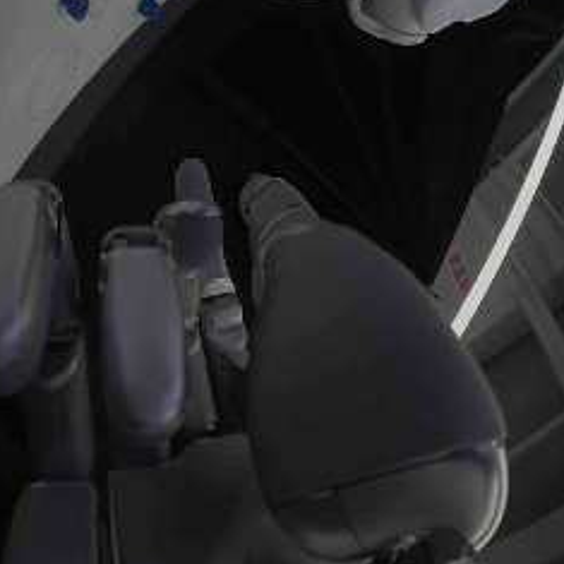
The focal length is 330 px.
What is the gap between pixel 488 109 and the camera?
3.229ft

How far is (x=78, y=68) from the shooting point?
0.224 m

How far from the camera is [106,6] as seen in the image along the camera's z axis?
0.204 m

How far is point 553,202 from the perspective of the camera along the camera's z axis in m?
1.744

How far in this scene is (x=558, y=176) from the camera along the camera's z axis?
69.13 inches

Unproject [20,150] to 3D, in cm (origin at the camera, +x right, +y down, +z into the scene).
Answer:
(-20.7, -7.8, 19.6)

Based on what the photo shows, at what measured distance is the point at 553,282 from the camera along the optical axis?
5.411 ft

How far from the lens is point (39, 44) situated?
13.7cm

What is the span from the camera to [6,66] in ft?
0.387

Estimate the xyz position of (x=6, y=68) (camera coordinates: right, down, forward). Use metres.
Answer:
(-0.149, -0.088, 0.119)

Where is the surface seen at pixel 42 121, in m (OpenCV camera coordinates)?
(-0.199, -0.102, 0.209)

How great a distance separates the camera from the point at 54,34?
0.145 meters
